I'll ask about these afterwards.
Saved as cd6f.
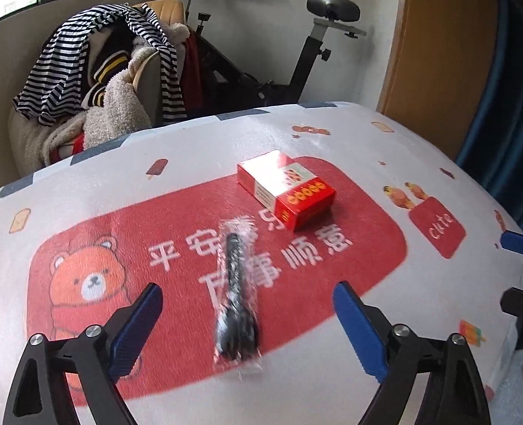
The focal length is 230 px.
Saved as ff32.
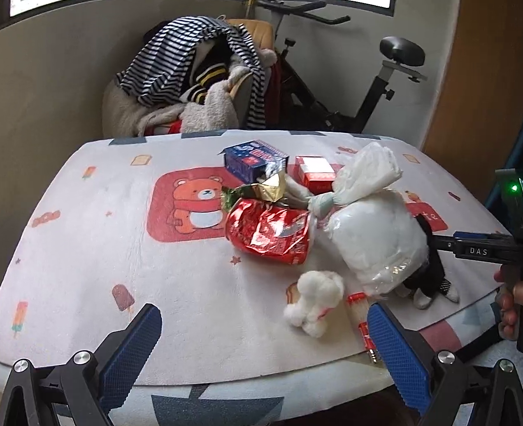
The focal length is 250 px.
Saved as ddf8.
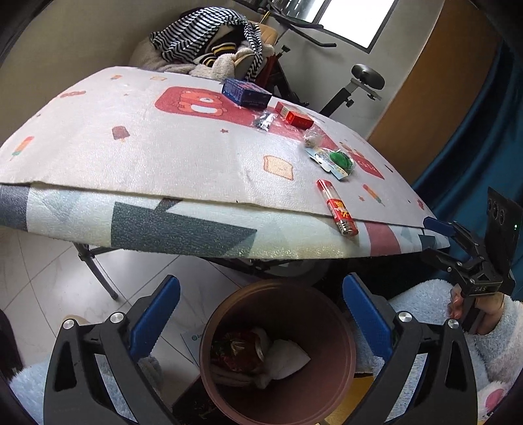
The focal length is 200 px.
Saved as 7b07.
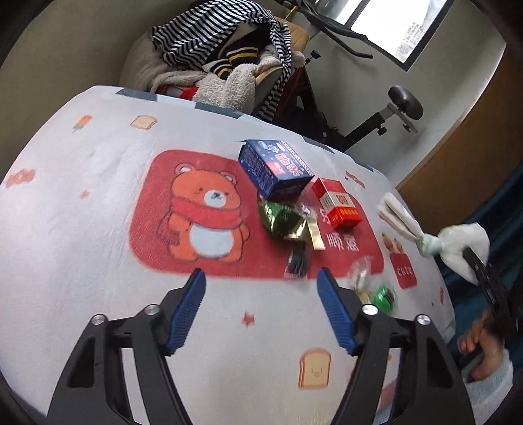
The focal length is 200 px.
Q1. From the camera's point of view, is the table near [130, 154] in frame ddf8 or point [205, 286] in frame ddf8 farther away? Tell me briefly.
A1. Point [205, 286] in frame ddf8 is deeper.

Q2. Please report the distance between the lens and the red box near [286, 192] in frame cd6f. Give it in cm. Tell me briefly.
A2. That's 20.4cm.

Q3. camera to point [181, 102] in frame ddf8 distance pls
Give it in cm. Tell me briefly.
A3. Somewhere near 29.2cm.

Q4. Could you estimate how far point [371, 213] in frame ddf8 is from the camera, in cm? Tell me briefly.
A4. Estimated at 26.1cm.

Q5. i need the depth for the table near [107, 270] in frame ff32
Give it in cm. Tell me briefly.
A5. Estimated at 26.5cm.

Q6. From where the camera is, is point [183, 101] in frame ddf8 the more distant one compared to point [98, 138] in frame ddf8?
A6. yes

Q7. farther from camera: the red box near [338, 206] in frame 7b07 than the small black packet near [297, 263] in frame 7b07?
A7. yes

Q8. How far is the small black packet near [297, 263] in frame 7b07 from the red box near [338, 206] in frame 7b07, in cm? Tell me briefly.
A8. That's roughly 12.5cm.

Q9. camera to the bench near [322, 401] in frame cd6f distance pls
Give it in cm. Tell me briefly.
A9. That's 10.7cm.

